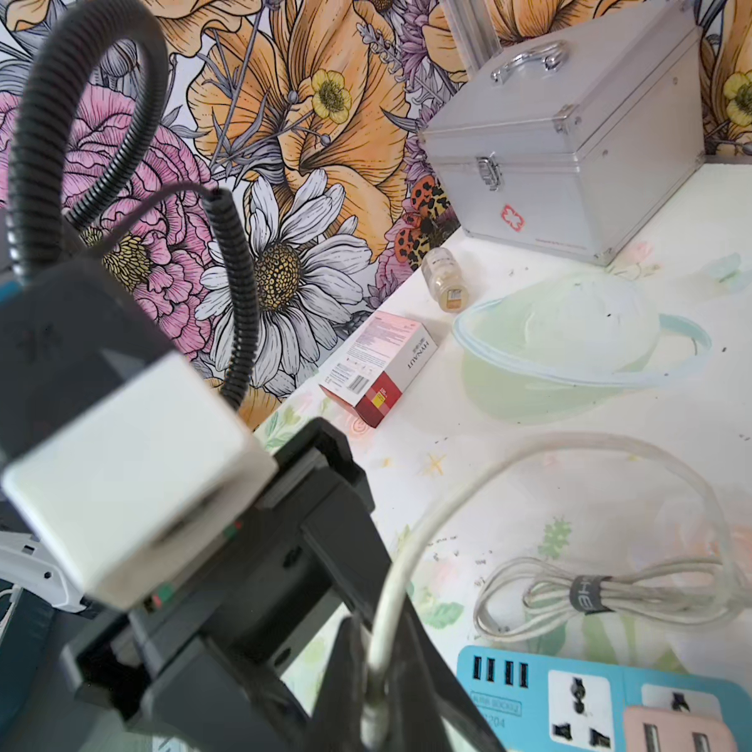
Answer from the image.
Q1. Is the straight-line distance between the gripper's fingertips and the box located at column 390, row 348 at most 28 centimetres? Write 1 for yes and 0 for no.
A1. 0

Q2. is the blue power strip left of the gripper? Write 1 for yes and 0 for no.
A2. 0

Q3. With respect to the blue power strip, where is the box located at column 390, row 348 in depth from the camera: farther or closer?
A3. farther

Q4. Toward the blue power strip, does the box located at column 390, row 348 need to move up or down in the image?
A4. down

